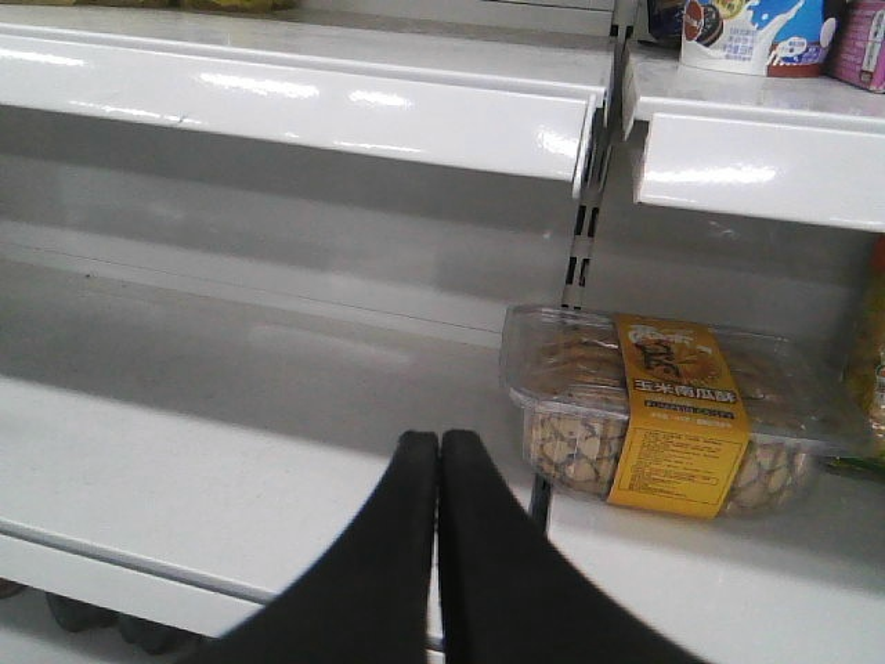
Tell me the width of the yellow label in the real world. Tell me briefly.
Somewhere near 3.0 inches.

